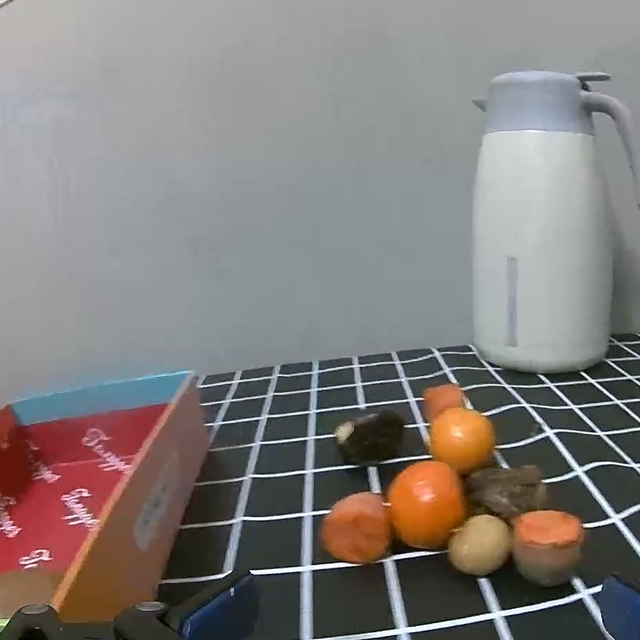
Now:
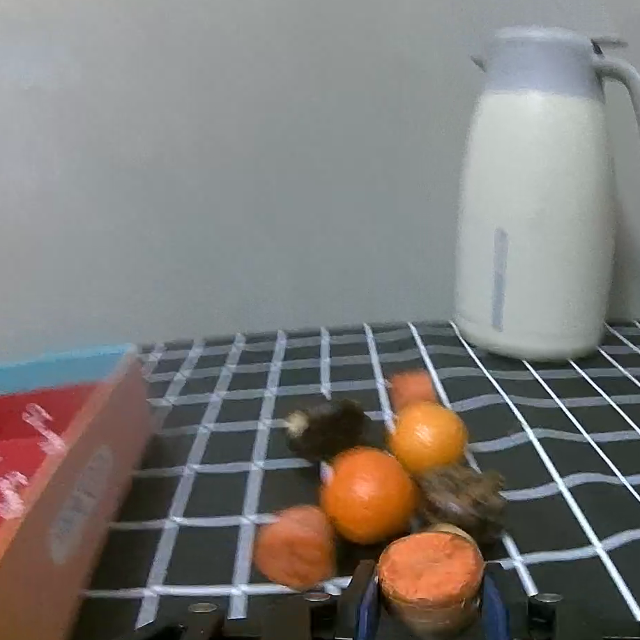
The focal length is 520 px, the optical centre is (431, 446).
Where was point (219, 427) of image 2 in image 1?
[270, 442]
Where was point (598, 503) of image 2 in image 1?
[613, 483]
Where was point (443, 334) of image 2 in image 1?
[463, 355]
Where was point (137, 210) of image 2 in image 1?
[172, 253]
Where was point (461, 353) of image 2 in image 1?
[482, 370]
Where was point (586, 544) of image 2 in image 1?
[603, 516]
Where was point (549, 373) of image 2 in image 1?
[561, 382]
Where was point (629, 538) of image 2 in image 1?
out of view
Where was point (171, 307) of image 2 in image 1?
[208, 343]
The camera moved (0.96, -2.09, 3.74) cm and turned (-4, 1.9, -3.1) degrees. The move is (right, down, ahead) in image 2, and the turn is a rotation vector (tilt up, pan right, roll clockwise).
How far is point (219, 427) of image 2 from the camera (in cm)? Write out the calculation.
Same point in image 1: (270, 442)
Lens distortion: too large to triangulate
Depth ≈ 30.4 cm
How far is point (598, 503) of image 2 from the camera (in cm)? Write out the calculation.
Same point in image 1: (613, 483)
Lens distortion: too large to triangulate
Depth ≈ 24.3 cm
